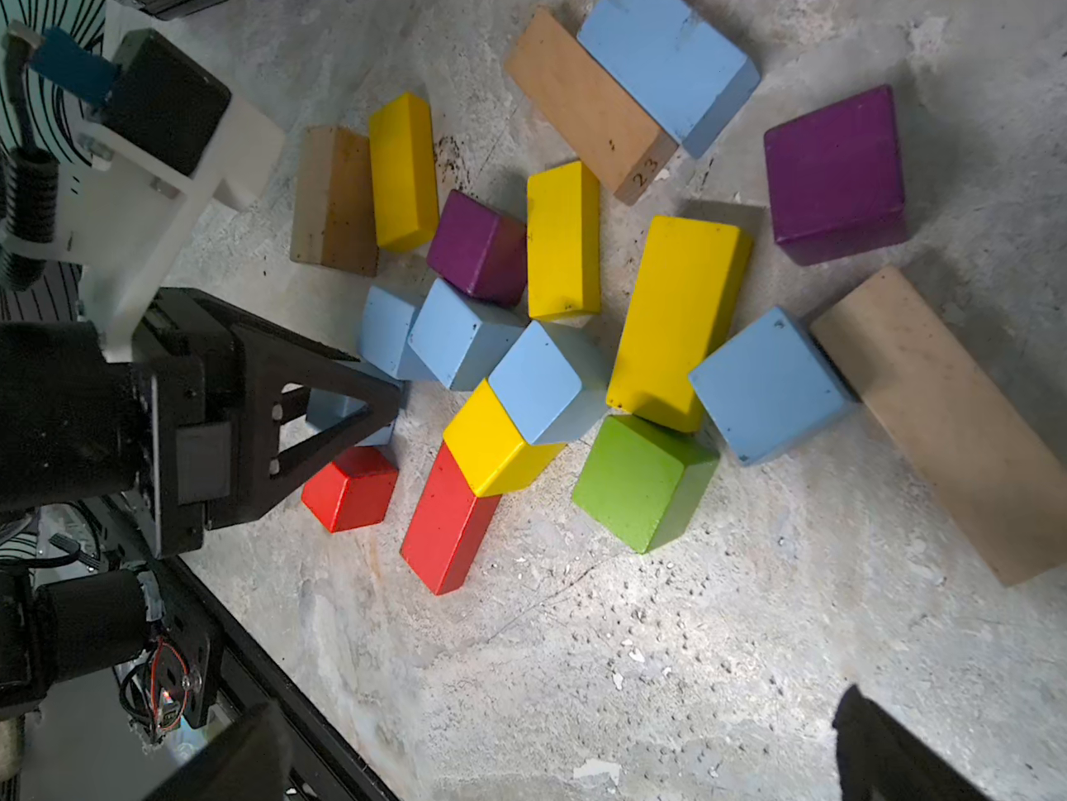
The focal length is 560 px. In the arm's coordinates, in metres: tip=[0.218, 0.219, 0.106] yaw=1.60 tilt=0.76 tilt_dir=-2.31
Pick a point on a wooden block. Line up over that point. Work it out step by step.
Wooden block: at (1010, 494)
Where the gripper would land: (732, 594)
Error right in the picture: about 0.069 m
Error up in the picture: about 0.036 m
Picture right, in the arm's axes = (cos(yaw), sin(yaw)) = (cos(1.60), sin(1.60)) = (-0.029, 1.000)
Picture up, in the arm's axes = (-sin(yaw), cos(yaw)) = (-1.000, -0.029)
Move = error right * picture right + error up * picture up = 0.069 * (-0.029, 1.000) + 0.036 * (-1.000, -0.029) = (-0.038, 0.068) m
Target = tip + move = (0.218, 0.219) + (-0.038, 0.068) = (0.180, 0.287) m
Length of the move = sqrt((-0.038)^2 + 0.068^2) = 0.078 m
Lined up before the move (within 0.02 m)? 0.078 >= 0.02, so no
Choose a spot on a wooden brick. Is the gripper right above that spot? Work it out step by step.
Wooden brick: at (333, 208)
Where the gripper would land: (732, 594)
Error right in the picture: about -0.173 m
Error up in the picture: about 0.145 m
Picture right, in the arm's axes = (cos(yaw), sin(yaw)) = (cos(1.60), sin(1.60)) = (-0.029, 1.000)
Picture up, in the arm's axes = (-sin(yaw), cos(yaw)) = (-1.000, -0.029)
Move = error right * picture right + error up * picture up = -0.173 * (-0.029, 1.000) + 0.145 * (-1.000, -0.029) = (-0.140, -0.177) m
Target = tip + move = (0.218, 0.219) + (-0.140, -0.177) = (0.078, 0.042) m
Length of the move = sqrt((-0.140)^2 + (-0.177)^2) = 0.226 m
Lined up (within 0.02 m)? 0.226 >= 0.02, so no
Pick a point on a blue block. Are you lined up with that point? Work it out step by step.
Blue block: at (658, 46)
Where the gripper would land: (732, 594)
Error right in the picture: about -0.017 m
Error up in the picture: about 0.165 m
Picture right, in the arm's axes = (cos(yaw), sin(yaw)) = (cos(1.60), sin(1.60)) = (-0.029, 1.000)
Picture up, in the arm's axes = (-sin(yaw), cos(yaw)) = (-1.000, -0.029)
Move = error right * picture right + error up * picture up = -0.017 * (-0.029, 1.000) + 0.165 * (-1.000, -0.029) = (-0.165, -0.022) m
Target = tip + move = (0.218, 0.219) + (-0.165, -0.022) = (0.053, 0.197) m
Length of the move = sqrt((-0.165)^2 + (-0.022)^2) = 0.166 m
Lined up (within 0.02 m)? 0.166 >= 0.02, so no
